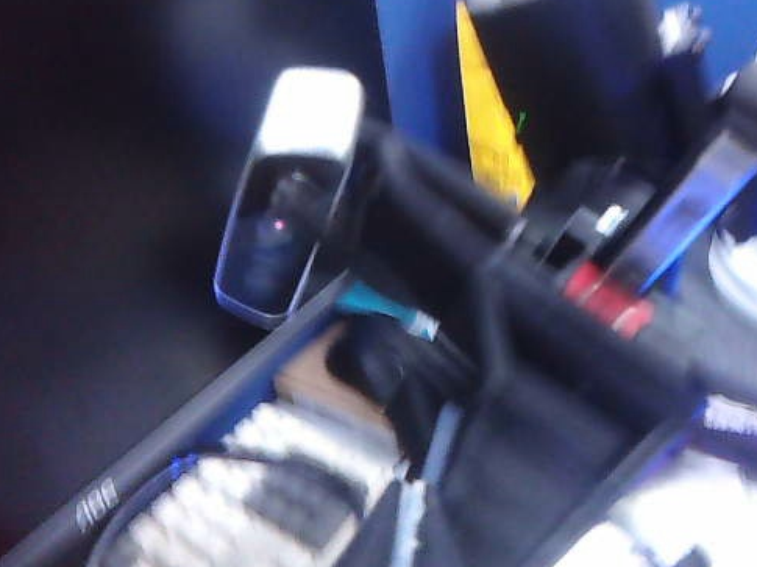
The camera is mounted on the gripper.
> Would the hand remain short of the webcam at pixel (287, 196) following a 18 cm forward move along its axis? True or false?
false
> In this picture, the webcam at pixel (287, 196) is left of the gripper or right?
left
